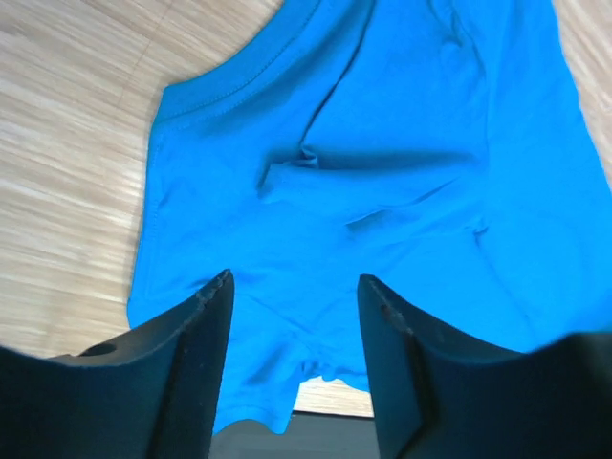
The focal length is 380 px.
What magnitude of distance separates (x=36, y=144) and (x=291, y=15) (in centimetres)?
14.9

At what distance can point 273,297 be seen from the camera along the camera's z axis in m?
0.301

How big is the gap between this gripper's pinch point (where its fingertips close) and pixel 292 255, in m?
0.133

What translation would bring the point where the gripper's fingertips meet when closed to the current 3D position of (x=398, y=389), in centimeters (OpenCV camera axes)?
(2.5, 1.9, -6.0)

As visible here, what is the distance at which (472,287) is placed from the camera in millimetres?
368

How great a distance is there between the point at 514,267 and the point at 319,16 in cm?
30.2

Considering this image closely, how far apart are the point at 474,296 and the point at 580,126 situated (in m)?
0.178

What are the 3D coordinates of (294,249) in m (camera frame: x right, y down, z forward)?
(-0.010, 0.013, 0.279)

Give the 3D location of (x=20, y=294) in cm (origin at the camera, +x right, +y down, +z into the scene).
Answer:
(-18.4, 4.0, 23.9)

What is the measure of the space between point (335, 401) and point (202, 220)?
0.280 meters

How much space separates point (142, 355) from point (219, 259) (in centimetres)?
20.0

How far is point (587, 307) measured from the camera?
45.9cm

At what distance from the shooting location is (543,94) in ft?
0.866

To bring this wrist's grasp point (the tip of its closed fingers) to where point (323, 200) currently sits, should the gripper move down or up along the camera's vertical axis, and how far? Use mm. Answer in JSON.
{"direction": "up", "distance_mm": 39}

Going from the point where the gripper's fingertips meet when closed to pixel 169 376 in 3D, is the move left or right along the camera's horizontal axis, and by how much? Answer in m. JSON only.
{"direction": "left", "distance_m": 0.024}

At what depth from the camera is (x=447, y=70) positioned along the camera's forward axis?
0.764 ft

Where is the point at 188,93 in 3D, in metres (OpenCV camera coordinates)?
(-0.063, -0.074, 0.200)

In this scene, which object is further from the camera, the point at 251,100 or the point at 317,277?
the point at 317,277

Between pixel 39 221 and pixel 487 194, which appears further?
pixel 487 194

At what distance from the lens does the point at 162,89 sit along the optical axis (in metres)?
0.197

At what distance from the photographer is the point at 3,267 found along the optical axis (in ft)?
0.741

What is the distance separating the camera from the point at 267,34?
0.195 metres

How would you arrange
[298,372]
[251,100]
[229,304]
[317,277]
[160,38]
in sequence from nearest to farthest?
[229,304] < [160,38] < [251,100] < [317,277] < [298,372]

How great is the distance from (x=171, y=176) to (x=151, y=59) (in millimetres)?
63

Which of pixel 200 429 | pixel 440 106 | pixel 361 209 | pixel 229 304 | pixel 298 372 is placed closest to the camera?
pixel 200 429

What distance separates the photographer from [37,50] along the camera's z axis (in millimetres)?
173

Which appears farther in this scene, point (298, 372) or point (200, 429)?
point (298, 372)
